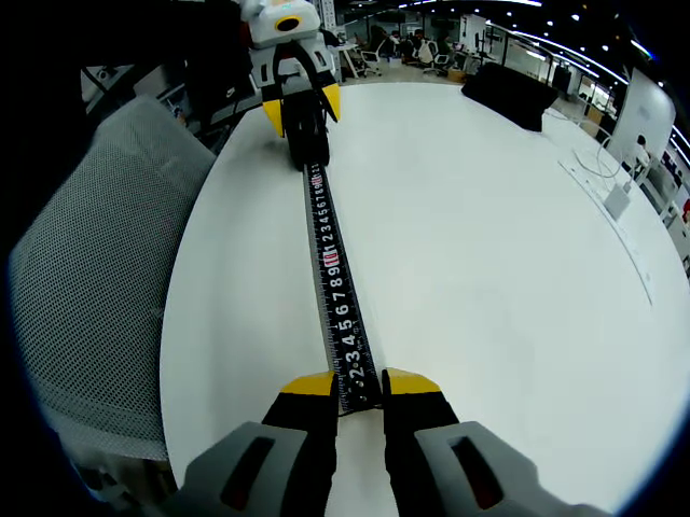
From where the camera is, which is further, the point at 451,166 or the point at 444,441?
the point at 451,166

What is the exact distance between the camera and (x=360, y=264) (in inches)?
6.67

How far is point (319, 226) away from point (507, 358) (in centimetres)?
17.3

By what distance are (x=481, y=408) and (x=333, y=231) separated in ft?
0.547

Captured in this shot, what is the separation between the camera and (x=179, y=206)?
245 millimetres

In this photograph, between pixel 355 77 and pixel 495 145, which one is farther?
pixel 355 77

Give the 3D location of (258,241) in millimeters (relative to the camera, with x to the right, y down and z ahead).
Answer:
(-86, -21, 193)

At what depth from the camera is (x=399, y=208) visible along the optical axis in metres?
0.197

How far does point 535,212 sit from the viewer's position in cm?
18.5

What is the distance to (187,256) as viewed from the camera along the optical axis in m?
0.195

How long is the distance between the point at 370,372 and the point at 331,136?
0.301m

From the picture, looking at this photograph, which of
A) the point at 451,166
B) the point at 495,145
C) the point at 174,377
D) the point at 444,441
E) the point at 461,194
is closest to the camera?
the point at 444,441

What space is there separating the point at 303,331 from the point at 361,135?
0.268 meters

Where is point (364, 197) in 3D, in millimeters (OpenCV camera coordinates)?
(11, -63, 209)

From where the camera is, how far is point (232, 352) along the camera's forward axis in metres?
0.139

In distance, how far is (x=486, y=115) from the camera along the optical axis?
13.28 inches

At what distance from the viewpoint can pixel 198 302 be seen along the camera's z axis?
16.4cm
